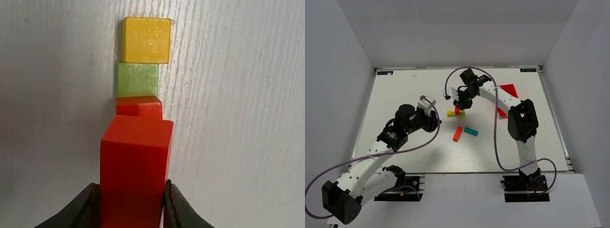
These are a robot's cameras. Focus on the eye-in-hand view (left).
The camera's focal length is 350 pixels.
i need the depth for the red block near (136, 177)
Somewhere near 12.8cm.
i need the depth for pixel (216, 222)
Somewhere near 25.2cm.
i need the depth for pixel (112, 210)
Somewhere near 13.4cm.
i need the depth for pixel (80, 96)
Somewhere near 22.1cm.
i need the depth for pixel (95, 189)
Somewhere near 13.4cm.
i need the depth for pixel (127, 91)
Somewhere near 21.2cm.
